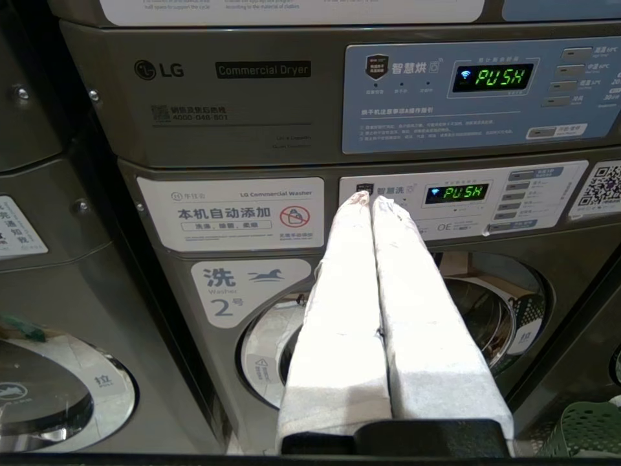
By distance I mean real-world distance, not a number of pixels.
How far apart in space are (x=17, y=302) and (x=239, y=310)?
281 millimetres

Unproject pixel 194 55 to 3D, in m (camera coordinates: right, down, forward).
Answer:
(-0.092, -0.142, 0.344)

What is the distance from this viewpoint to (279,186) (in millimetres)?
445

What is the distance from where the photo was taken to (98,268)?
0.56 meters

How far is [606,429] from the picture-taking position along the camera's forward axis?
98.0 cm

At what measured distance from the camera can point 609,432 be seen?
98.5cm

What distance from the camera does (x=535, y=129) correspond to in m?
0.41

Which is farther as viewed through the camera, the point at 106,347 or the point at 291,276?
the point at 106,347

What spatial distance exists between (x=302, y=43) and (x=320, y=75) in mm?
31

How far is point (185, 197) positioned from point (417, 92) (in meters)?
0.26

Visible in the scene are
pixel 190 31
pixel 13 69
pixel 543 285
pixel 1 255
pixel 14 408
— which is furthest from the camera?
pixel 14 408

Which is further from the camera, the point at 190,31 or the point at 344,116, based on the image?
the point at 344,116

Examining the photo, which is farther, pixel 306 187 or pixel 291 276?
pixel 291 276

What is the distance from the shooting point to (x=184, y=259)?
528 millimetres

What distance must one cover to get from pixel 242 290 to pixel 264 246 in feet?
0.31

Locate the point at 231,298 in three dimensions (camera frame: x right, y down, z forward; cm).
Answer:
(-10.6, 8.8, 58.4)

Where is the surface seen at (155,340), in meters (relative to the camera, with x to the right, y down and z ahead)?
(-0.253, 0.176, 0.706)

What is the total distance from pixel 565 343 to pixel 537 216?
47.2cm

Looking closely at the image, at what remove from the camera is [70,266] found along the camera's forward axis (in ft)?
1.75

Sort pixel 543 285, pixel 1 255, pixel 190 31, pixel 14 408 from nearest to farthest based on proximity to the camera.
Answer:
pixel 190 31 → pixel 1 255 → pixel 543 285 → pixel 14 408

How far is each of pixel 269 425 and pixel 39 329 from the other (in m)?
0.50

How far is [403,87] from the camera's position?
37.0 cm

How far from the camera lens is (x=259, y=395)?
0.80 meters
